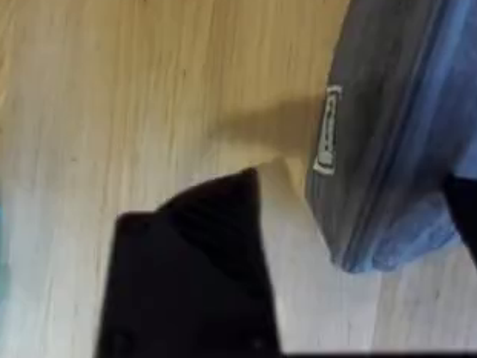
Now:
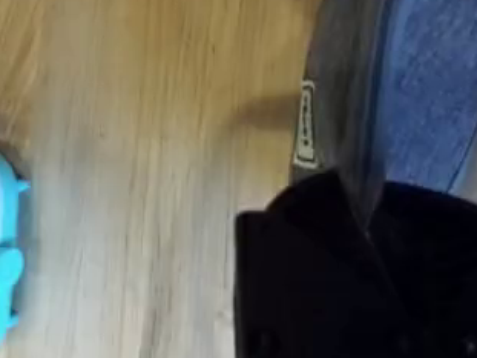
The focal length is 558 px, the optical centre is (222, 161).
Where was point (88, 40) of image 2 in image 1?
[58, 64]
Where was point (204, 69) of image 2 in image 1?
[175, 93]
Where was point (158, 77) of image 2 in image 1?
[129, 101]
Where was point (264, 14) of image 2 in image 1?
[233, 39]
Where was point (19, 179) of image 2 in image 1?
out of view
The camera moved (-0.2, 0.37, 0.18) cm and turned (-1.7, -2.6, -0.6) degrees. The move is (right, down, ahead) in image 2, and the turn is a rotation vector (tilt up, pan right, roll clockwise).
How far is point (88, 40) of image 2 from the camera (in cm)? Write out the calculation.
Same point in image 1: (58, 64)
Lens distortion: small
Corrected for the turn = (58, 64) rotated by (1.7, 2.6, 0.6) degrees = (85, 47)
Shift in y = 47 - 40 = 7 px, too small to triangulate
Depth by eye: about 33.1 cm
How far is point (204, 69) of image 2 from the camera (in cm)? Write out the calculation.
Same point in image 1: (175, 93)
Lens distortion: small
Corrected for the turn = (175, 93) rotated by (1.7, 2.6, 0.6) degrees = (201, 76)
Shift in y = 76 - 69 = 7 px, too small to triangulate
Depth by eye: about 30.6 cm
